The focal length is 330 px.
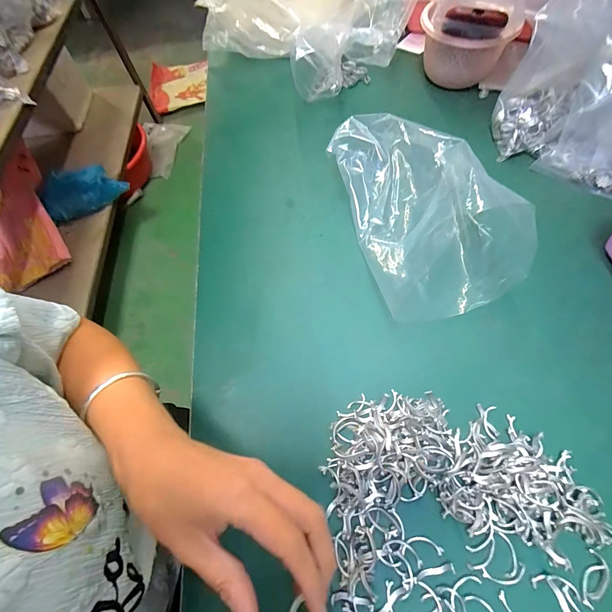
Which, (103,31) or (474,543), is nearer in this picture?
(474,543)

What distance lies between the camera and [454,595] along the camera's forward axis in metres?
0.27

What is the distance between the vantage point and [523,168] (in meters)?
0.47

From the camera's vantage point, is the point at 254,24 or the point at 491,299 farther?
the point at 254,24

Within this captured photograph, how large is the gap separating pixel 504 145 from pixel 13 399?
63.2 cm

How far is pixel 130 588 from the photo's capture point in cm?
22.9

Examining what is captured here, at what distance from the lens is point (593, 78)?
16.11 inches

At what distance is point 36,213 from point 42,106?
0.48 m

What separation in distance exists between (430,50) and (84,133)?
142.1cm

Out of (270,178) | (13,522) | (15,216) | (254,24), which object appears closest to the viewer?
(13,522)

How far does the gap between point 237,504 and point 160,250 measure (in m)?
1.35

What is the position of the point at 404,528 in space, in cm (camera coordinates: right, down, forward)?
(8.7, 19.7, 28.8)

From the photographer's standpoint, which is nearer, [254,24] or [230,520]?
[230,520]

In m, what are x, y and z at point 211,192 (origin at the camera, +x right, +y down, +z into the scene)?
(-0.142, -0.171, 0.492)

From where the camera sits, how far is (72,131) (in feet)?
4.37

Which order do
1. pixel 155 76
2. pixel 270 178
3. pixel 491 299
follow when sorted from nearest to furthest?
pixel 491 299
pixel 270 178
pixel 155 76

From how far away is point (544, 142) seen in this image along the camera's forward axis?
473mm

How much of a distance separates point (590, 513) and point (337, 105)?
62.4cm

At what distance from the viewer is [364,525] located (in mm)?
287

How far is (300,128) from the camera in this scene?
0.54 metres

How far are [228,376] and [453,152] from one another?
349 millimetres

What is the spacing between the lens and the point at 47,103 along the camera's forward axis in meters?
1.22

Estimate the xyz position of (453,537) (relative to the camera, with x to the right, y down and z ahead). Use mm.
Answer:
(129, 202, 284)
